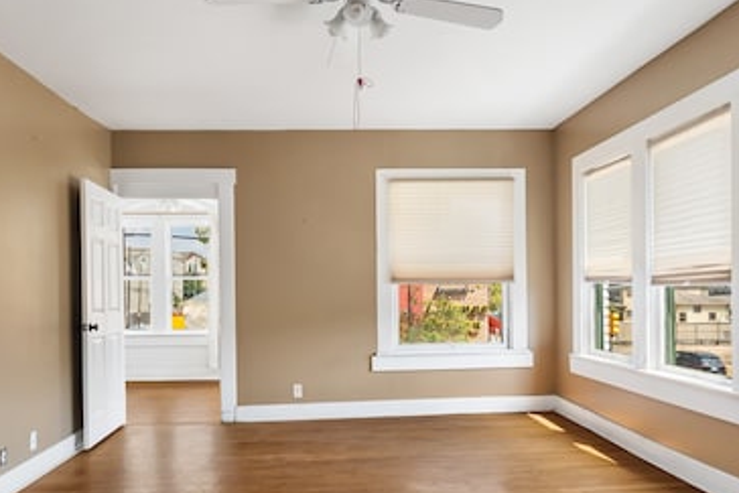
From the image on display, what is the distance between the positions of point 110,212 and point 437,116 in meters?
2.98

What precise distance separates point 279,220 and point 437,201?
151 cm

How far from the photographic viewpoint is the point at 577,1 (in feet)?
10.6

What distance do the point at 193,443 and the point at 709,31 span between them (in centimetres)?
455

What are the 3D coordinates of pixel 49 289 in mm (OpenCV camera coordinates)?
(-2318, 318, 4173)

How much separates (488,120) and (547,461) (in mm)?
3008

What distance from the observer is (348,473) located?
3836 mm

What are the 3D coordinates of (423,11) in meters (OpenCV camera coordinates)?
(0.24, -1.06, 2.78)

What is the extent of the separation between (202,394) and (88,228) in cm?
304

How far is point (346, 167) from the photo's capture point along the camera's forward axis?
5621 mm

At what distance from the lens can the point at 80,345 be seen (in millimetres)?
4566

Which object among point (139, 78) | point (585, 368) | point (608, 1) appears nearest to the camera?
point (608, 1)

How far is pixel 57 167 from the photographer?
4.39 metres

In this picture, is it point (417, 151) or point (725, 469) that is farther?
point (417, 151)

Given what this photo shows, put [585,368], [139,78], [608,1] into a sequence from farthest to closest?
[585,368], [139,78], [608,1]

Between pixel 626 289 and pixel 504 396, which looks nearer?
pixel 626 289

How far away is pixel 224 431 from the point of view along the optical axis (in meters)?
5.03

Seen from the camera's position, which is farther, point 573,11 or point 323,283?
point 323,283

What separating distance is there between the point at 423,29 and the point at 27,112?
2.66m

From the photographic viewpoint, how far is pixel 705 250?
3.62 metres

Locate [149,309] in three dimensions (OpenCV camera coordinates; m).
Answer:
(-3.14, 0.91, 8.21)

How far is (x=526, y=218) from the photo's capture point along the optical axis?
5734 mm

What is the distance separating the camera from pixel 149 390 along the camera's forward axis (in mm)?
7206
